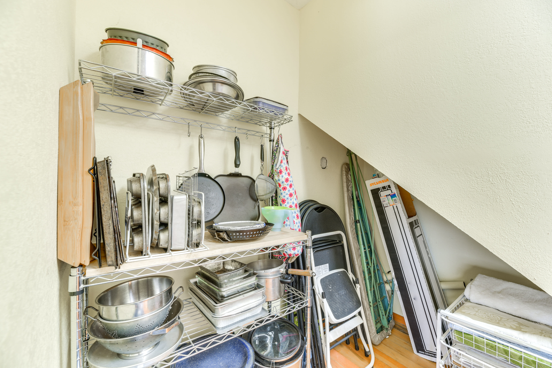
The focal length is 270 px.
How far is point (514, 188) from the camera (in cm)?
106.8
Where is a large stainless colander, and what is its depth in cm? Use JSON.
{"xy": [139, 340], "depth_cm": 91.6}
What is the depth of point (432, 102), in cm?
125.8
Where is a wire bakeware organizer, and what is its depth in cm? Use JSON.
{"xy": [191, 224], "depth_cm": 110.5}
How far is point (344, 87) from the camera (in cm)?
161.6
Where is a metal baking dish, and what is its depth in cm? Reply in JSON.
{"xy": [227, 303], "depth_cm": 115.5}
